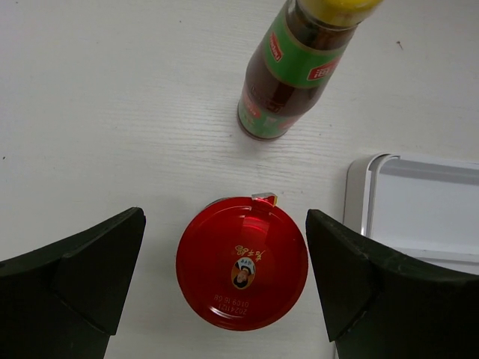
How far is the red-lidded jar @ <242, 256> from where the picture was taken? Answer in inches.
6 inches
